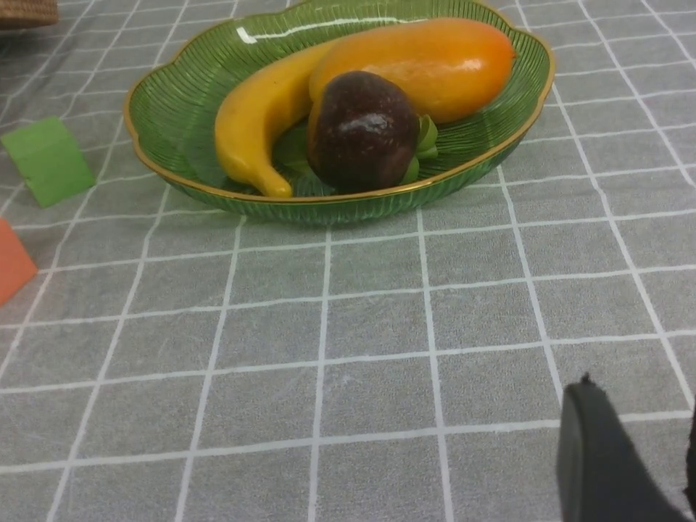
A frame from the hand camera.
The spot at pixel (390,481) and the spot at pixel (687,114): which is further from the camera?
Answer: spot at pixel (687,114)
Quick one: depth of the spot at pixel (99,405)? Answer in cm. Just the number.
Answer: 28.3
Depth of the plate at (182,117) from the viewer? Answer in cm. Just the number.
Answer: 42.9
Now find how far the plate at (182,117) is from the spot at pixel (353,264). Answer in cm. Just the number.
Answer: 17.4
